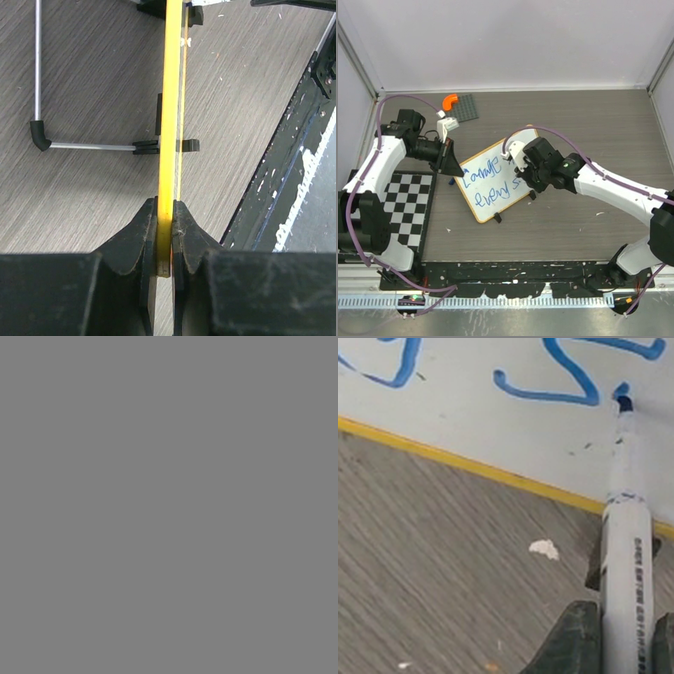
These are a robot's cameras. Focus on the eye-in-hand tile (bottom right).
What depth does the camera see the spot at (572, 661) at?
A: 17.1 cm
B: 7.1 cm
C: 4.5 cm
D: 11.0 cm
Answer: D
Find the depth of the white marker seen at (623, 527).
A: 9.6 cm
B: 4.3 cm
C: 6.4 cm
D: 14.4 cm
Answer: D
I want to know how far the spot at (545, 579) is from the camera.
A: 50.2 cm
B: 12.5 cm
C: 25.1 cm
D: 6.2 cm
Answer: C
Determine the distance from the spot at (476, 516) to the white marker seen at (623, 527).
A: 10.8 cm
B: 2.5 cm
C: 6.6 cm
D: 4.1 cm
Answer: A
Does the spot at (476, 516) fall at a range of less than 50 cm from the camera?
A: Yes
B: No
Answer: A
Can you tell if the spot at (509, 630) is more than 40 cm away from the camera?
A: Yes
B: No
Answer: B
